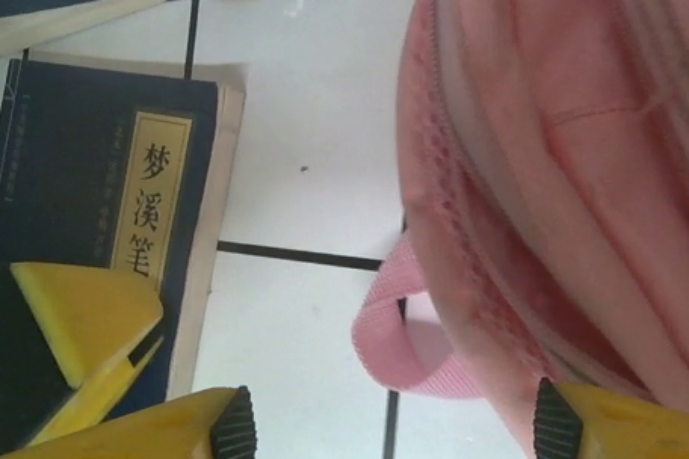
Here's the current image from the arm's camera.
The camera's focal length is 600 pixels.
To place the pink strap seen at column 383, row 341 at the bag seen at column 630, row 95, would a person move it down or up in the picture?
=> up
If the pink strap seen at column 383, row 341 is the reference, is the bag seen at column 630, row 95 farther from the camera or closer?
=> closer
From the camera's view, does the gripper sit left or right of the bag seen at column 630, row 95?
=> left
